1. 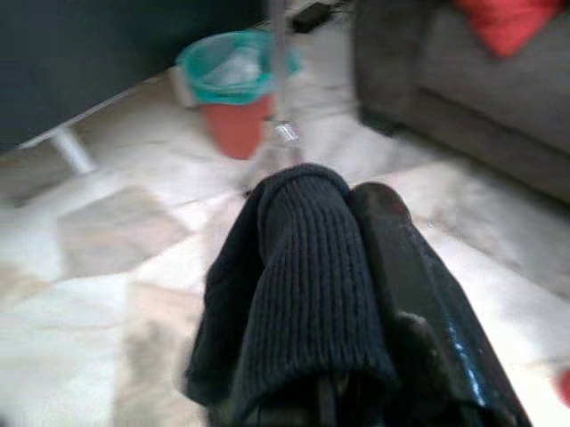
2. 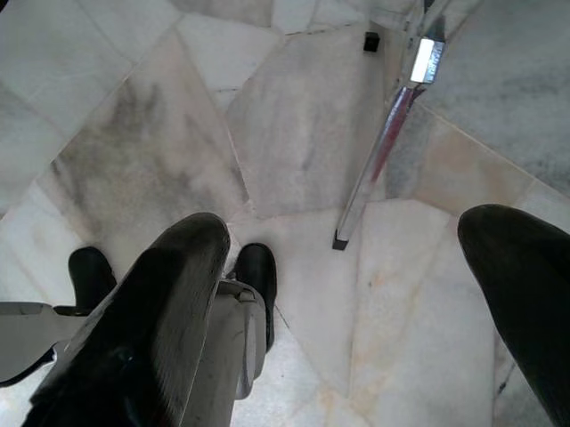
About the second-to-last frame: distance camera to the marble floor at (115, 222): 0.91 meters
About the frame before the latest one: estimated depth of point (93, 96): 0.84 meters
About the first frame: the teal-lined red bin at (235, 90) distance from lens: 0.81 meters
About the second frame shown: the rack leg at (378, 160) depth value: 0.50 meters
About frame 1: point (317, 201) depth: 0.07 meters
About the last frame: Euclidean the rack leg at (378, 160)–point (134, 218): 0.44 meters
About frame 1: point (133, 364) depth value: 0.71 meters
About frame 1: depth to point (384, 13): 0.82 meters
